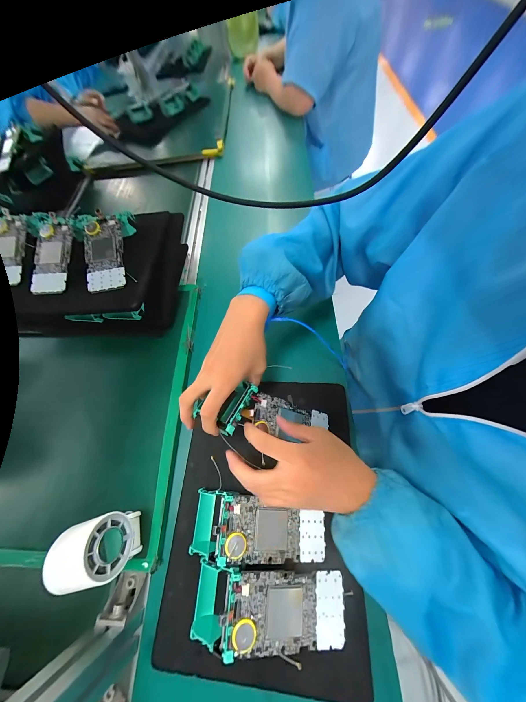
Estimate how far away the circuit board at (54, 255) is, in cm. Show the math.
Endpoints: (57, 218), (46, 294)
Real size ≈ 13.6 cm
Size in pixels = √((57 − 46)² + (294 − 218)²) = 77 px
Focal length ≈ 220 px
Depth = focal length × real size ÷ size in pixels = 220 × 13.6 ÷ 77 = 38.9 cm
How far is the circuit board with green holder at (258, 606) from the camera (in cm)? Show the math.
Endpoints: (194, 613), (345, 624)
Real size ≈ 17.3 cm
Size in pixels = √((345 − 194)² + (624 − 613)²) = 151 px
Depth = focal length × real size ÷ size in pixels = 220 × 17.3 ÷ 151 = 25.2 cm
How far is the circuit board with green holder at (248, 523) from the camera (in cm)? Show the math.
Endpoints: (194, 525), (325, 545)
Real size ≈ 17.0 cm
Size in pixels = √((325 − 194)² + (545 − 525)²) = 133 px
Depth = focal length × real size ÷ size in pixels = 220 × 17.0 ÷ 133 = 28.1 cm
